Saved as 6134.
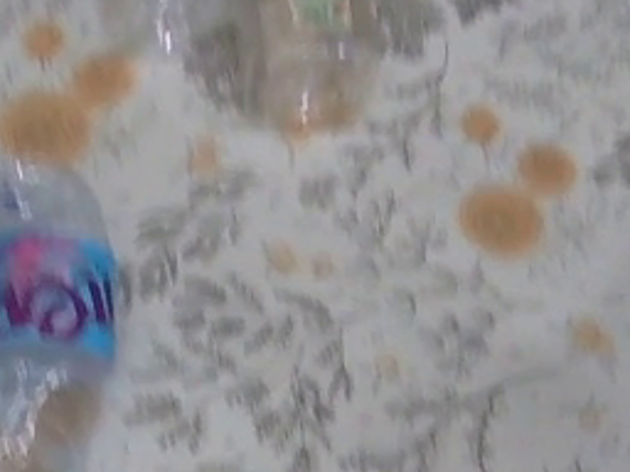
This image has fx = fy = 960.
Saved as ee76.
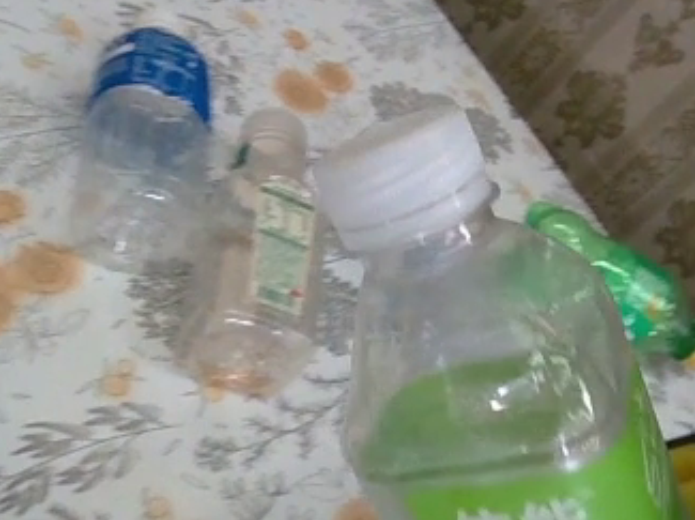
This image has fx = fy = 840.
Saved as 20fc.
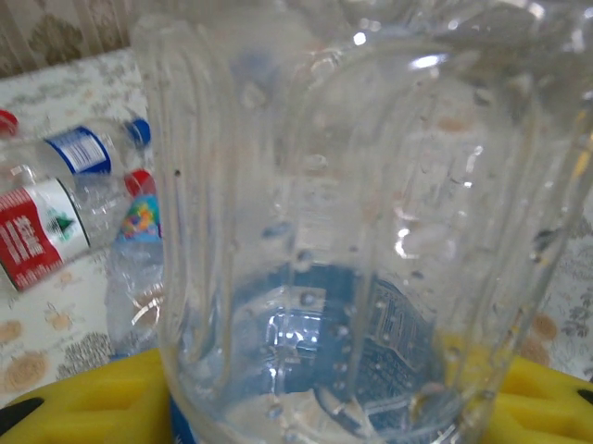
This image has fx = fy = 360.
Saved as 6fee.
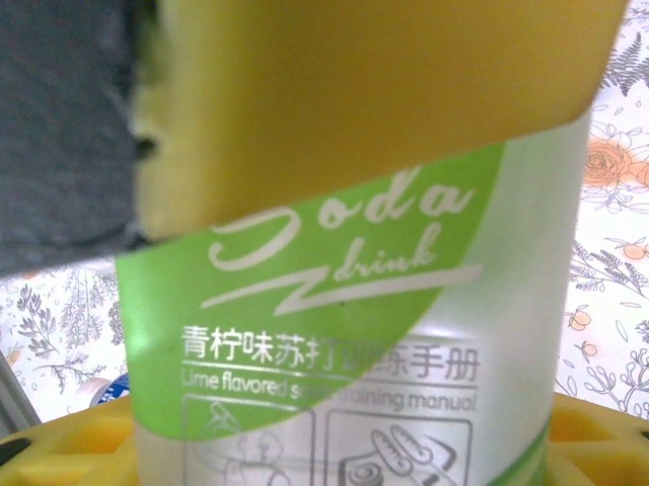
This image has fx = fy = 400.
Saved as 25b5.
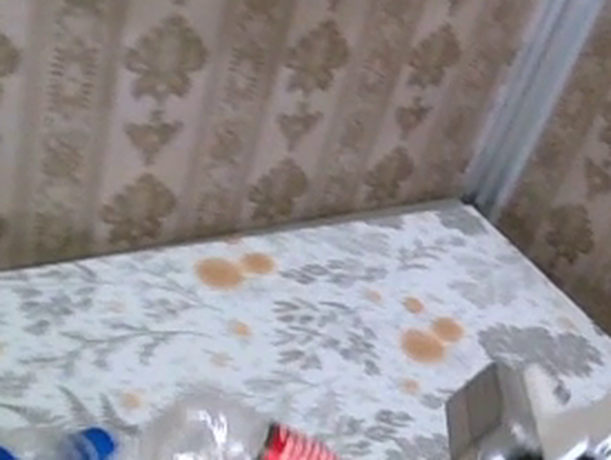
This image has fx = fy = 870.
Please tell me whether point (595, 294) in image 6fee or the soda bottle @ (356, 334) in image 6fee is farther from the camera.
point (595, 294) in image 6fee
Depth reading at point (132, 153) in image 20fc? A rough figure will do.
I'd estimate 17 inches.
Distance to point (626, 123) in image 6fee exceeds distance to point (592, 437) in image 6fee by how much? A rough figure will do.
Around 10 inches, I think.
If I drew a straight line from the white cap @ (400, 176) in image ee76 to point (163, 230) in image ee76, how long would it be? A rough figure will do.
Roughly 10 inches in a straight line.
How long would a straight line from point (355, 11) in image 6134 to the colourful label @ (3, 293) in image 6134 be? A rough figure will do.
Around 8 inches, point to point.
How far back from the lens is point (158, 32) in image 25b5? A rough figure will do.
Estimated at 26 inches.
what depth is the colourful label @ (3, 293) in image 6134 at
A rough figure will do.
About 14 inches from the camera.
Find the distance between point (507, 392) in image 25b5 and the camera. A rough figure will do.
9 inches from the camera.
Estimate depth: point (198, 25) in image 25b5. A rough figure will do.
The depth is 26 inches.
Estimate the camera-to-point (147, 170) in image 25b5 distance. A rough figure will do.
Looks like 28 inches.
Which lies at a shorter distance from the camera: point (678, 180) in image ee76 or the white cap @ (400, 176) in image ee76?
The white cap @ (400, 176) in image ee76 is nearer.
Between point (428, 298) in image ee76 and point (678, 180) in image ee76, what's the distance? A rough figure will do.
Best guess: 23 inches.
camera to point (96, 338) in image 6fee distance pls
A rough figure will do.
Point (96, 338) in image 6fee sits about 14 inches away.
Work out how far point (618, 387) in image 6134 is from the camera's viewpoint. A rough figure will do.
I'd estimate 17 inches.
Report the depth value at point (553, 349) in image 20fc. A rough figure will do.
Roughly 14 inches from the viewpoint.
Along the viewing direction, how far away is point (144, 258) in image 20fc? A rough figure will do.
Estimated at 12 inches.
